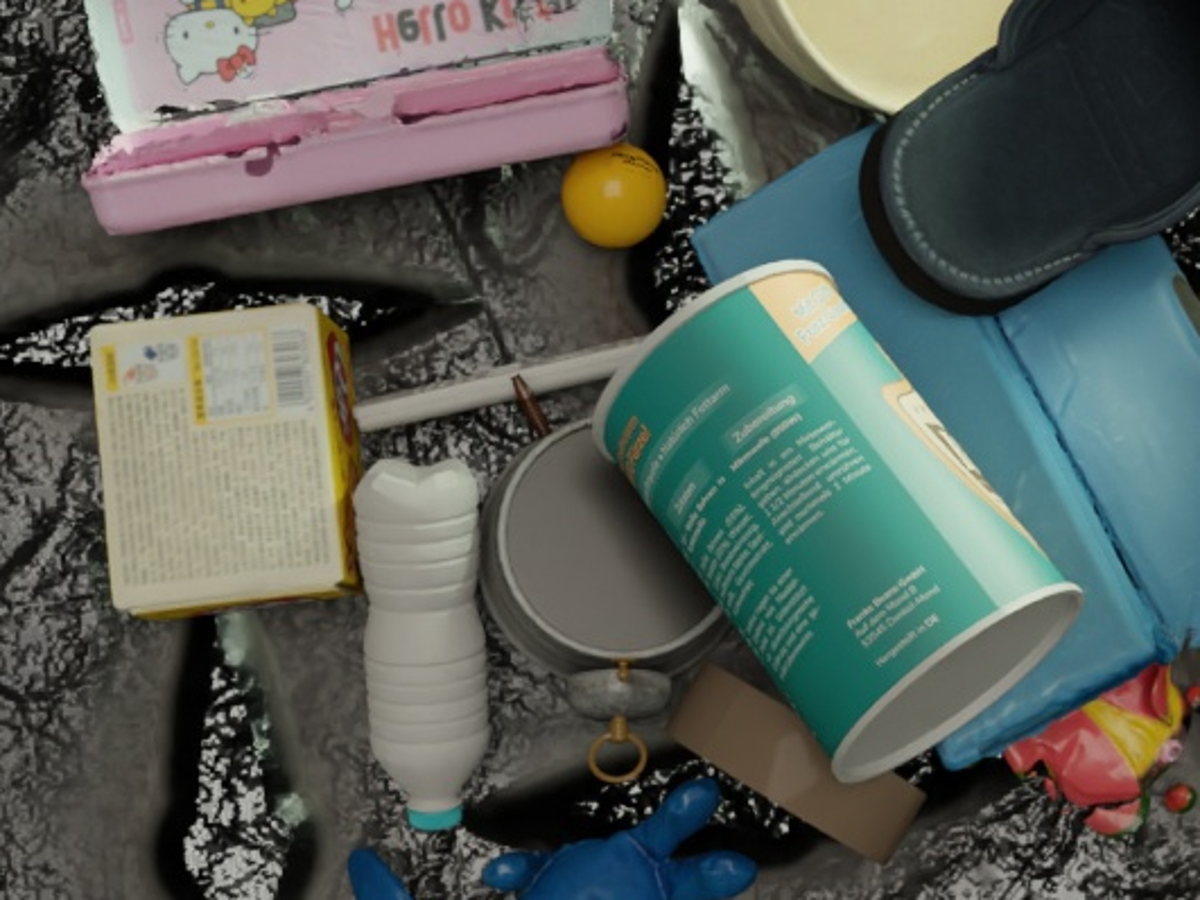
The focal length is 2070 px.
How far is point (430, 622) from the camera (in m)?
0.74
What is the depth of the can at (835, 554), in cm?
69.2
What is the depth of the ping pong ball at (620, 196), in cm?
79.2
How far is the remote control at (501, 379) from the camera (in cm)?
78.8
